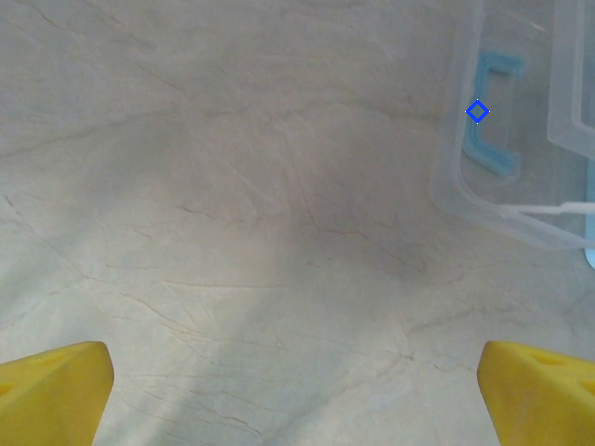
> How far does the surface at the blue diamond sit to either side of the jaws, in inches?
right 7.0
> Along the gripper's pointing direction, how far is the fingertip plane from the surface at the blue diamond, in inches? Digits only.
11.5
